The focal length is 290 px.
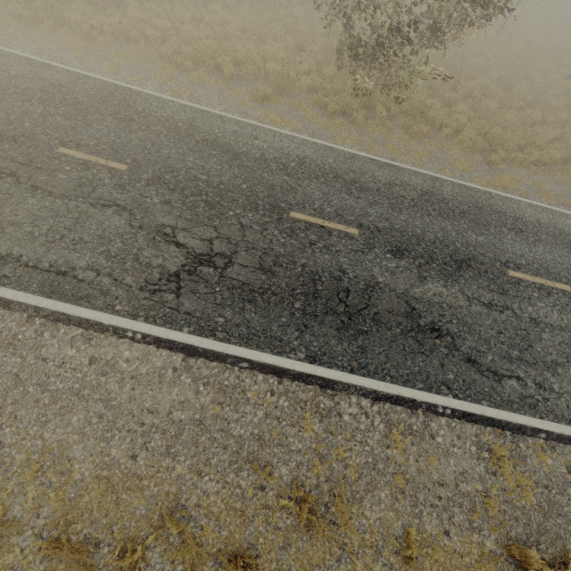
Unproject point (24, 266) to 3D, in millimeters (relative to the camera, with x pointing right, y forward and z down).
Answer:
(-4838, 5293, -356)

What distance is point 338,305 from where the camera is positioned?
602cm

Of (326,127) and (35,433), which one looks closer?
(35,433)

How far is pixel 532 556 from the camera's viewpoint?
14.1ft

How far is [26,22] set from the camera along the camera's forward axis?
9.89 metres

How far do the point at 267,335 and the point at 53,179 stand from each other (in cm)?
587

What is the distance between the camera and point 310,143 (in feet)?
29.5

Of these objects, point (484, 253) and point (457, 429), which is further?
point (484, 253)

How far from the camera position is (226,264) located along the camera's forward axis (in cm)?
603

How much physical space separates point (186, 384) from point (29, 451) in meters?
2.23

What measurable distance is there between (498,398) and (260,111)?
34.2 ft

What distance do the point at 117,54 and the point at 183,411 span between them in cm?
1194

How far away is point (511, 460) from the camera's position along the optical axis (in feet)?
17.0

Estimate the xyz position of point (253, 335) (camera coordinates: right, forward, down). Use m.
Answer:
(-0.60, 5.41, 0.94)

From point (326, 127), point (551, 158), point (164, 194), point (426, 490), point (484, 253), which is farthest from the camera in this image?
point (551, 158)

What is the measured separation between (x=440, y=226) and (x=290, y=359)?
5.77 m

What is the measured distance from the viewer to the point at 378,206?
7.85 m

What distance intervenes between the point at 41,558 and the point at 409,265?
7961 millimetres

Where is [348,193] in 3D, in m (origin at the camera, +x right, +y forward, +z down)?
(1.74, 7.92, -2.56)

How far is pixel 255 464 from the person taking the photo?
4273mm

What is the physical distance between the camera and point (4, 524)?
365cm

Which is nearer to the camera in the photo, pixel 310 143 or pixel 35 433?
pixel 35 433

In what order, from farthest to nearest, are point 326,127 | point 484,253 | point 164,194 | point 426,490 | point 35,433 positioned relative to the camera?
1. point 326,127
2. point 484,253
3. point 164,194
4. point 426,490
5. point 35,433
